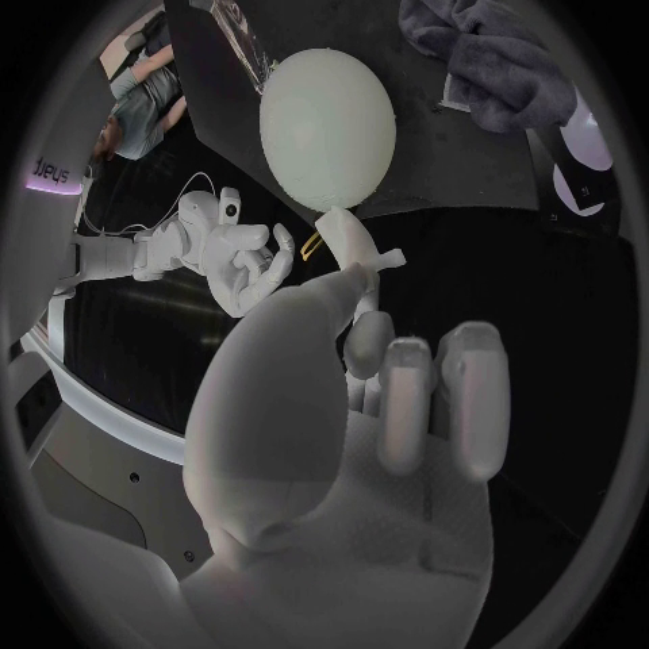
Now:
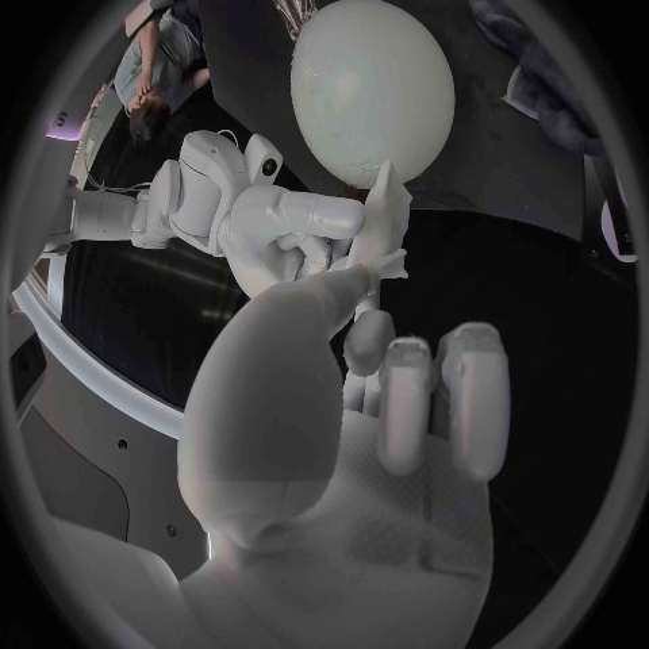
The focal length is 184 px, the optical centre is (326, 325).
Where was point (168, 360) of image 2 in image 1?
[172, 390]
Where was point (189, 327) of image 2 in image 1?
[191, 356]
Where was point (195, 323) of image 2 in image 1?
[196, 352]
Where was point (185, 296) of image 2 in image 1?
[184, 326]
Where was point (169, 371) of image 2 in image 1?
[174, 400]
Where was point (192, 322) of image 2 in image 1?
[193, 350]
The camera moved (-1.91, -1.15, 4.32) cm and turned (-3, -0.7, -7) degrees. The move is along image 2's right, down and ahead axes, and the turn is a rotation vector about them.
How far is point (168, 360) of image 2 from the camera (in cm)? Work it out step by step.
Match in image 1: (172, 390)
Lens distortion: too large to triangulate
Estimated depth ≈ 87.8 cm
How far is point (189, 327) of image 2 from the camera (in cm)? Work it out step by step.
Match in image 1: (191, 356)
Lens distortion: too large to triangulate
Estimated depth ≈ 90.6 cm
